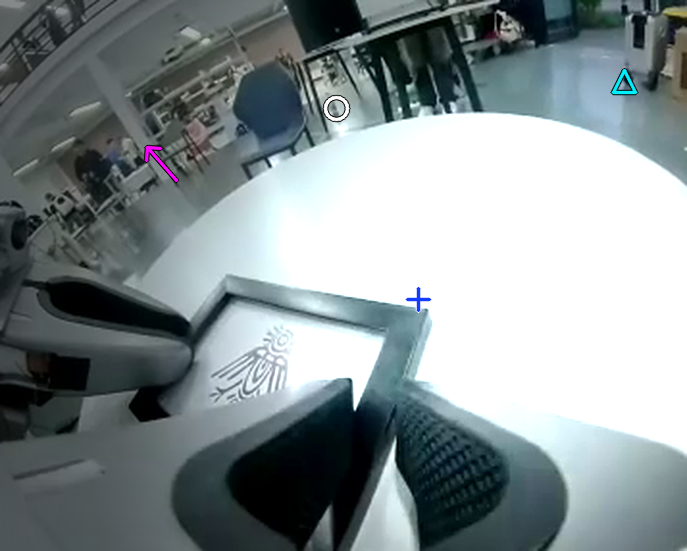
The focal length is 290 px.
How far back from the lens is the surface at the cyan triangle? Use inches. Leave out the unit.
53.4
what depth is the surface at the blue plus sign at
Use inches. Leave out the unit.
7.0
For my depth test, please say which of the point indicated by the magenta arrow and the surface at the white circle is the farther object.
point indicated by the magenta arrow
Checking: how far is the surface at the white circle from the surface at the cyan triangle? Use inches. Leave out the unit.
116.9
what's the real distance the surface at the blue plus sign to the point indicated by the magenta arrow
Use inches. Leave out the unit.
228.8
